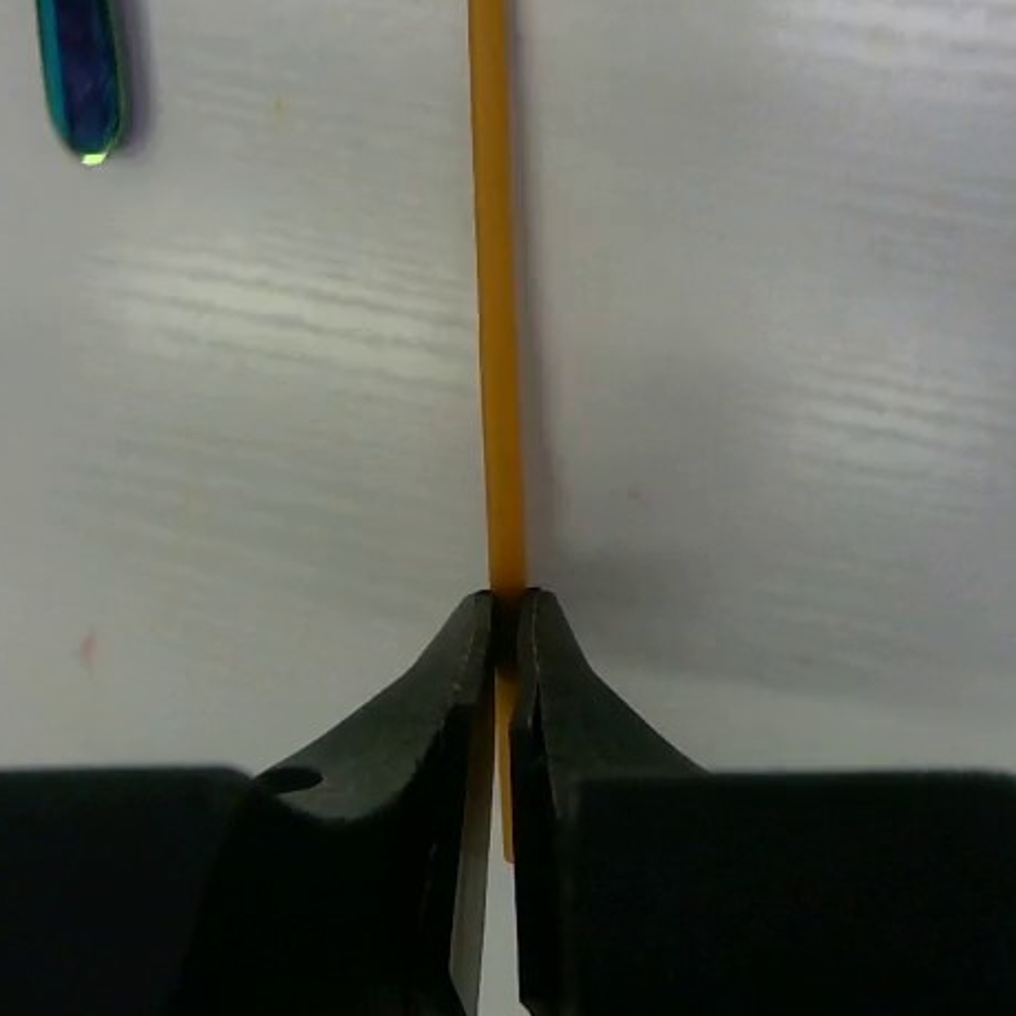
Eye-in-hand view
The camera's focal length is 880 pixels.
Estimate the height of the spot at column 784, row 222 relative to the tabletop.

It's 0 mm up.

